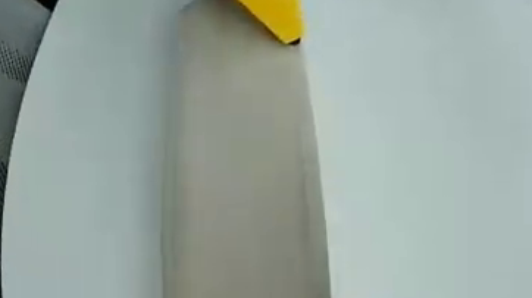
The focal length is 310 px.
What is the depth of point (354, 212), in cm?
15.1
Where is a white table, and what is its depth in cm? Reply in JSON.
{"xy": [448, 126], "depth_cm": 16.1}
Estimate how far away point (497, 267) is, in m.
0.133
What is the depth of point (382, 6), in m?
0.193
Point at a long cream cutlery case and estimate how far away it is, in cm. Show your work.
Location: (243, 259)
Opposite edges: (163, 259), (327, 253)
Size in pixels = sqrt((327 - 163)^2 + (259 - 253)^2) = 164 px
Real size ≈ 5.7 cm
Depth = focal length * real size / size in pixels = 310 * 5.7 / 164 = 10.8 cm
